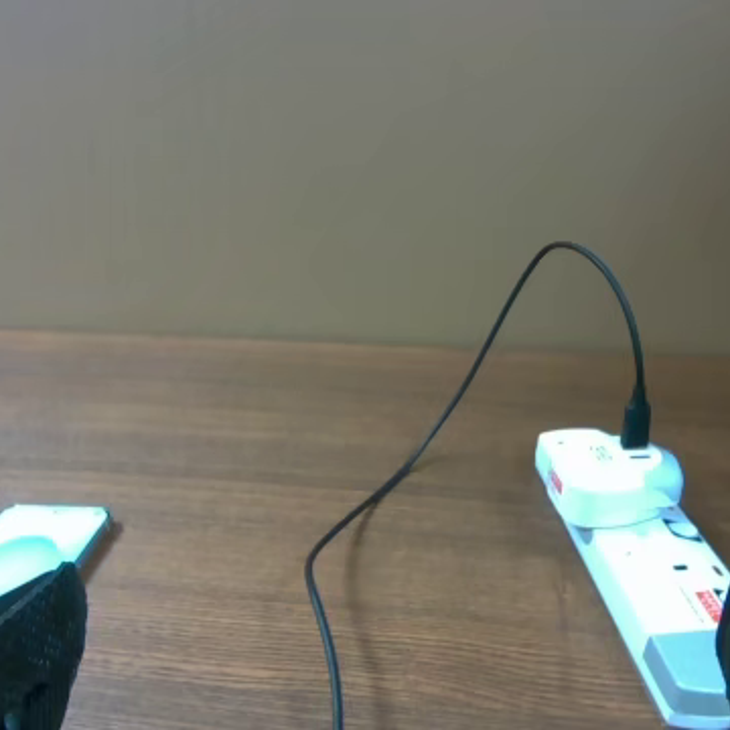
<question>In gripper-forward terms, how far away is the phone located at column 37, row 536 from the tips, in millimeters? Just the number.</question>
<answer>223</answer>
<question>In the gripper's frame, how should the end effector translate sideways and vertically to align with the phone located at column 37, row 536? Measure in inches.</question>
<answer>left: 8.2; down: 6.8</answer>
